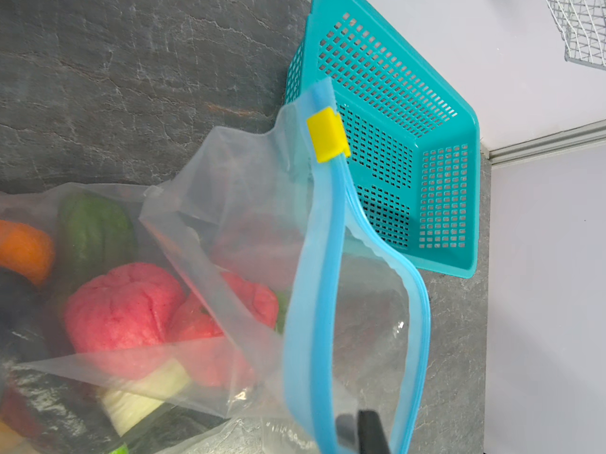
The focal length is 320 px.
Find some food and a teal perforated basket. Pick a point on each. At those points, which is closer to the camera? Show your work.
Food: at (3, 243), depth ≈ 21.1 cm
Teal perforated basket: at (412, 131), depth ≈ 55.2 cm
Comparison: 21.1 < 55.2
Answer: food
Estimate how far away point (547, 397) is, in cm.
71.8
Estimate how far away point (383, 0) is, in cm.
46.7
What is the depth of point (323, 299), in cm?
7.2
